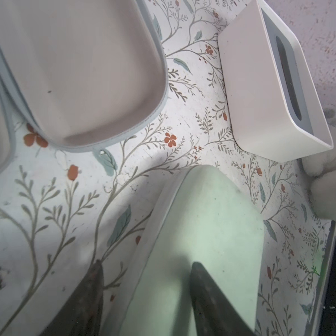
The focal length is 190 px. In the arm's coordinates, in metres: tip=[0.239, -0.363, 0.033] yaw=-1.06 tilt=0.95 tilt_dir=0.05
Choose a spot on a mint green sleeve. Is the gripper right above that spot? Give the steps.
Mint green sleeve: at (210, 209)
Spot straight below the gripper: (151, 272)
Gap right in the image ≈ 0.035 m
Gap up in the image ≈ 0.031 m
Image right, in the arm's axes = (cos(yaw), sin(yaw)) = (cos(-1.06), sin(-1.06)) = (0.489, -0.872)
Image up, in the arm's axes = (-sin(yaw), cos(yaw)) = (0.872, 0.489)
Move = gap right · image right + gap up · image up = 0.035 · (0.489, -0.872) + 0.031 · (0.872, 0.489) = (0.044, -0.015) m
Goal = tip + move = (0.239, -0.363) + (0.044, -0.015) = (0.283, -0.378) m
Length of the move = √(0.044² + (-0.015)²) = 0.046 m
Lined up (within 0.02 m)? 0.046 ≥ 0.02, so no
